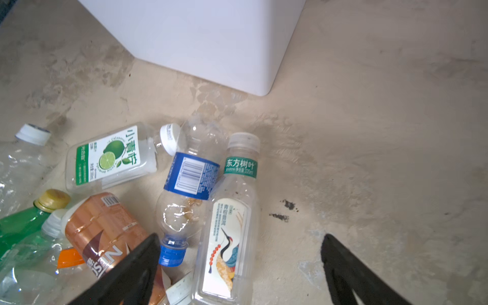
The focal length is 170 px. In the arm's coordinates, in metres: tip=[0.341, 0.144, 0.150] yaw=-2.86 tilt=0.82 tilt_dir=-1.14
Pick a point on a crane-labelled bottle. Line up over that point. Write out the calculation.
Crane-labelled bottle: at (227, 251)
Spot straight below the gripper: (252, 234)
Gap right in the image ≈ -0.023 m
Gap up in the image ≈ -0.013 m
Image right, in the arm's axes = (cos(yaw), sin(yaw)) = (cos(-2.86), sin(-2.86)) = (-0.961, -0.278)
Image up, in the arm's axes = (-sin(yaw), cos(yaw)) = (0.278, -0.961)
Move = gap right × image right + gap up × image up = -0.023 × (-0.961, -0.278) + (-0.013) × (0.278, -0.961) = (0.018, 0.019) m
New position = tip + move = (0.341, 0.144) + (0.018, 0.019) = (0.359, 0.163) m
Length of the move = √(0.018² + 0.019²) = 0.026 m
Lined up before the move (within 0.02 m)? 0.026 ≥ 0.02, so no
